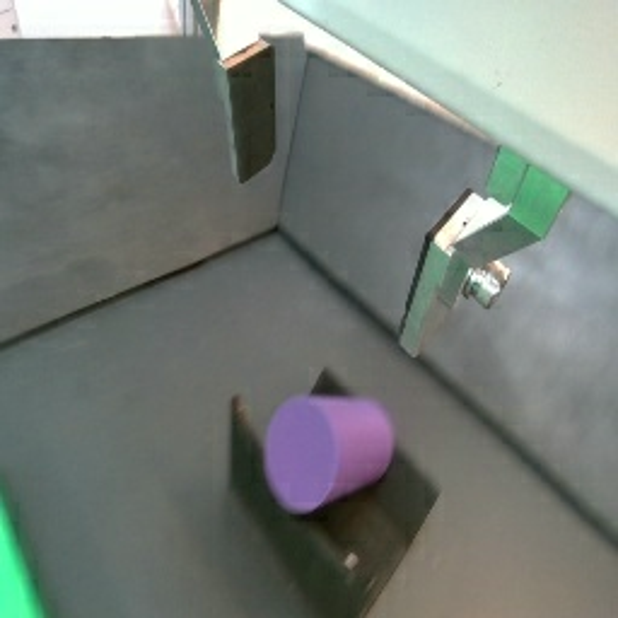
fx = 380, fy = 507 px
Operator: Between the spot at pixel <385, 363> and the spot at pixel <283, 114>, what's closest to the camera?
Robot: The spot at pixel <385, 363>
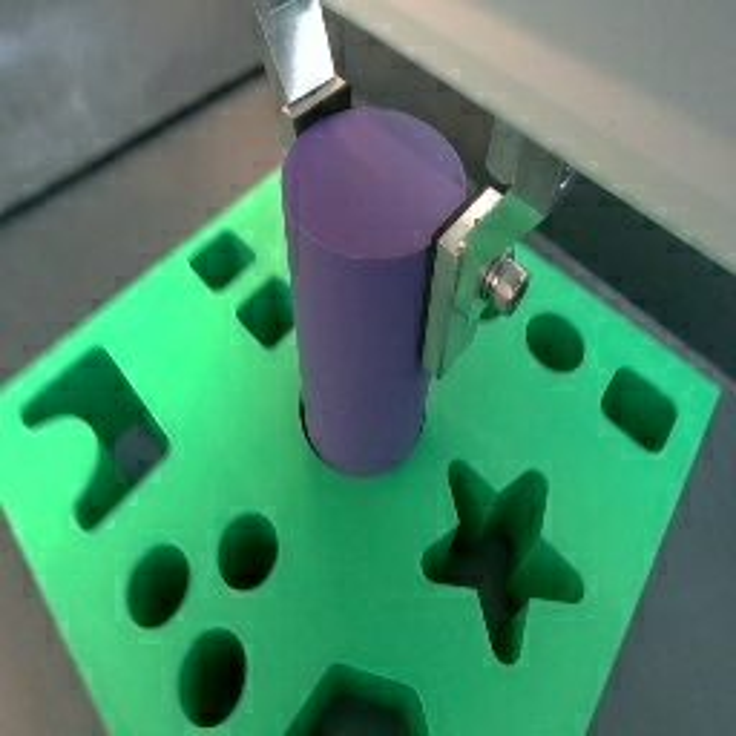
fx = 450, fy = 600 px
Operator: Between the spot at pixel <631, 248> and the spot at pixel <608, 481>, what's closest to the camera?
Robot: The spot at pixel <608, 481>
